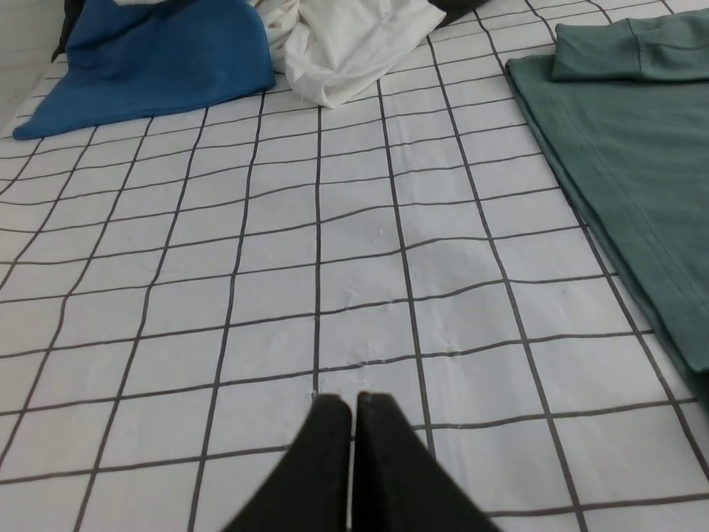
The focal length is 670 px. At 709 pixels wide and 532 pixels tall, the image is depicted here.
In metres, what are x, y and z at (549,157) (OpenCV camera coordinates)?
(0.118, -0.066, 0.410)

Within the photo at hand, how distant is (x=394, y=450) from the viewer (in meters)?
0.092

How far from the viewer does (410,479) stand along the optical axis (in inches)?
3.34

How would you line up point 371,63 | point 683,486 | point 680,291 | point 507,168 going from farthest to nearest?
point 371,63 → point 507,168 → point 680,291 → point 683,486

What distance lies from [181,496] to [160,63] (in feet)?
1.402

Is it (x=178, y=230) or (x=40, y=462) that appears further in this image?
(x=178, y=230)

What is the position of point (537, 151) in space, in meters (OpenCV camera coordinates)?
(0.113, -0.071, 0.418)

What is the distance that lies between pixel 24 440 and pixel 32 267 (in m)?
0.141

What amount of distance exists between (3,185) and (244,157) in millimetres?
187

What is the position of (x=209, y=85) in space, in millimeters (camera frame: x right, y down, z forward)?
(-120, -150, 553)

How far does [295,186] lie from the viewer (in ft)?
1.419

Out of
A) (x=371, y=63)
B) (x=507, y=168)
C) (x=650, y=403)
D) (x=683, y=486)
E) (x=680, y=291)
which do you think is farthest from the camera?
(x=371, y=63)

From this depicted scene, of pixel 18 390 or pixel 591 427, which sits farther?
pixel 18 390

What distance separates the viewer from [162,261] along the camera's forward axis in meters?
0.392

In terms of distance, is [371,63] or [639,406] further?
[371,63]

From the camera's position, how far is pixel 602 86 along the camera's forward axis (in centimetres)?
46.2

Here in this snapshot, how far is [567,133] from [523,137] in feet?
0.088

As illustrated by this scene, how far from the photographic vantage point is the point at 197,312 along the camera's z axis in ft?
1.150

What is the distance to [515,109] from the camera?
0.462 meters

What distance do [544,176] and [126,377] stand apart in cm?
25.7

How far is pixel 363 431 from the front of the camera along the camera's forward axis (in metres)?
0.099

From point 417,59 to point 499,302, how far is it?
29.9 cm

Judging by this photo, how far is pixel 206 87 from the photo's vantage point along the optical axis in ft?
1.819
